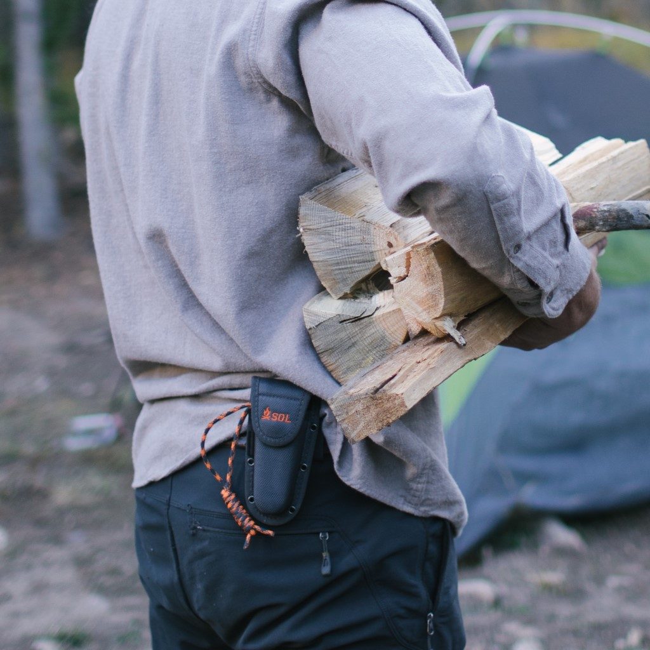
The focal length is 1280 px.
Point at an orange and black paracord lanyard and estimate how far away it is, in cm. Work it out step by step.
Position in the image: (228, 481)
Edge pixels: (221, 413), (246, 547)
Apparent span = √((246 − 221)² + (547 − 413)²) = 136 px
Physical span ≈ 14.1 cm
Depth = focal length × physical span / apparent span = 1280 × 14.1 / 136 = 132.7 cm
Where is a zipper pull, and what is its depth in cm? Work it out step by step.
Position in the image: (325, 555)
Edge pixels: (324, 532), (326, 574)
Apparent span = √((326 − 324)² + (574 − 532)²) = 42 px
Physical span ≈ 4.4 cm
Depth = focal length × physical span / apparent span = 1280 × 4.4 / 42 = 134.1 cm
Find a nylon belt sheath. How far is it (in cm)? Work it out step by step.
Position in the image: (278, 448)
Edge pixels: (271, 524), (285, 381)
Apparent span = √((285 − 271)² + (524 − 381)²) = 144 px
Physical span ≈ 14.8 cm
Depth = focal length × physical span / apparent span = 1280 × 14.8 / 144 = 131.6 cm
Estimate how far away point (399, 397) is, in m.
1.233
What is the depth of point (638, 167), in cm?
148.2
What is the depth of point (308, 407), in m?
1.324
